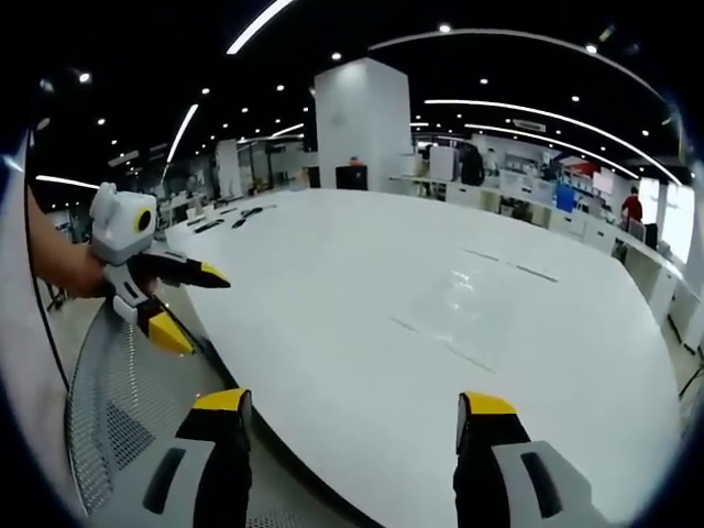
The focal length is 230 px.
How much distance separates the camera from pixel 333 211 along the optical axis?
0.964 m

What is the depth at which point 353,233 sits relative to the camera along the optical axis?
68.8 cm

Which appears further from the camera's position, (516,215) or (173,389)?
(516,215)

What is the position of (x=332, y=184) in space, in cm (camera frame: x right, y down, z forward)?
(-30.3, -145.8, 324.6)

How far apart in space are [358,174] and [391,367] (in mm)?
2833

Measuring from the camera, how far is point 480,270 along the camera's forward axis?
0.461 metres

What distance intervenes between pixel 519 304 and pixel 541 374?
166 mm

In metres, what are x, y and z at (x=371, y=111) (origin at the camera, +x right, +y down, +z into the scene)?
(0.239, -2.251, 2.465)

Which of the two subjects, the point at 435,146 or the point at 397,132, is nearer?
the point at 435,146

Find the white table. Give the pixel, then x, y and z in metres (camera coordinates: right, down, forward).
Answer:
[330,286], at (-0.042, 0.008, 0.428)

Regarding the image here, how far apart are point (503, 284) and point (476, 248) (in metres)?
0.195

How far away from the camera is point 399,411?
0.207 meters

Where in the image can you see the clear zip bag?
(464, 311)

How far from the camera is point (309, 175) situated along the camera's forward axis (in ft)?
11.778

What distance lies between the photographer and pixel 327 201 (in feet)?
3.864

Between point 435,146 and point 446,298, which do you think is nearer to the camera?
point 446,298

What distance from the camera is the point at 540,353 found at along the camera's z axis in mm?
241

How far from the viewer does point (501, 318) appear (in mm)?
318

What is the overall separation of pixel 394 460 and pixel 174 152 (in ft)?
22.537
